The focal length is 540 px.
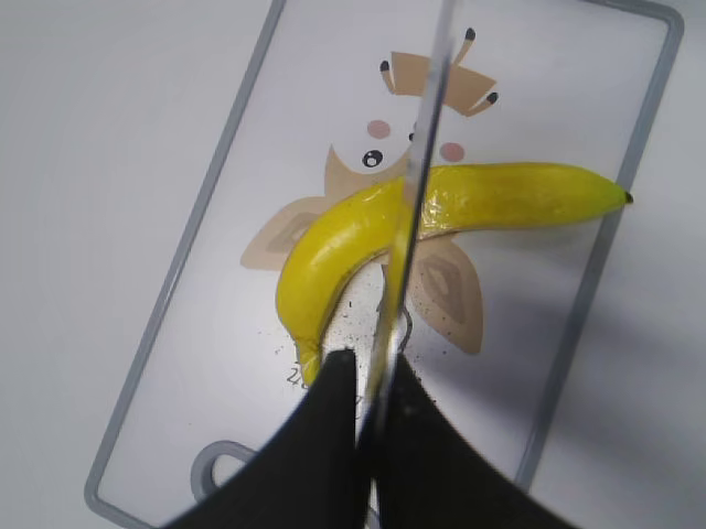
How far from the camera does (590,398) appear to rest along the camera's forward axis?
0.278 meters

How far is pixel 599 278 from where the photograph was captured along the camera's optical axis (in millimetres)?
282

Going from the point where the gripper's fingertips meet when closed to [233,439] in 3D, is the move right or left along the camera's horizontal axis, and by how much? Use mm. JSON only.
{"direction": "left", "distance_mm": 70}

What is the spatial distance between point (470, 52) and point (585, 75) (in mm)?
62

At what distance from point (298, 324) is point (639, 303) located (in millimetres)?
174

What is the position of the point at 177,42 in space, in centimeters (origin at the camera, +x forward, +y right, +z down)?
(33.5, -11.0, -12.7)

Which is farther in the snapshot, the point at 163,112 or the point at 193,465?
the point at 163,112

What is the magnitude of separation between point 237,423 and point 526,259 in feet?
0.595

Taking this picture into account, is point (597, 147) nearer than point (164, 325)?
Yes

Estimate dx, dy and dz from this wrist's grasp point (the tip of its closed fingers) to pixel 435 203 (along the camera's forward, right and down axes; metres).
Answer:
(0.144, 0.036, -0.055)

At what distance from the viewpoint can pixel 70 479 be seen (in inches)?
12.64

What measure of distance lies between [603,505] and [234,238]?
0.784 ft

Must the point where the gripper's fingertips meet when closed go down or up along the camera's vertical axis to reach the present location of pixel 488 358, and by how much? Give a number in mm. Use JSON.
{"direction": "down", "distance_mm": 25}

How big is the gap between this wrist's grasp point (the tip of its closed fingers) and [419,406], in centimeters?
3.0

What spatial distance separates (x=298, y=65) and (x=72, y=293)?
0.636 ft

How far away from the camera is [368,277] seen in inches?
11.65

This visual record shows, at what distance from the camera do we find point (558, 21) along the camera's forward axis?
29.7 centimetres

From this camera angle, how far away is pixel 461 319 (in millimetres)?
287

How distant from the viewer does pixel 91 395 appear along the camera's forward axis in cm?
32.3

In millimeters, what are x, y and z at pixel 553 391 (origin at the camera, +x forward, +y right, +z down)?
(279, 101, 74)

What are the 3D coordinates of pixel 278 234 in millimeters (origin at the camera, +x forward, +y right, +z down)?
(308, -44, -8)

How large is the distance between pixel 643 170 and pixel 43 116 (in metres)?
0.355

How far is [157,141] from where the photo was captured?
33.1 cm

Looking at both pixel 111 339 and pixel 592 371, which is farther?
pixel 111 339

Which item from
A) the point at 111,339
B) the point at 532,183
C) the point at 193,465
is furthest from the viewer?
the point at 111,339

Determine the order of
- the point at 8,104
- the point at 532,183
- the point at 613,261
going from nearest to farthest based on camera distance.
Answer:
1. the point at 532,183
2. the point at 613,261
3. the point at 8,104

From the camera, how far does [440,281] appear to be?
290mm
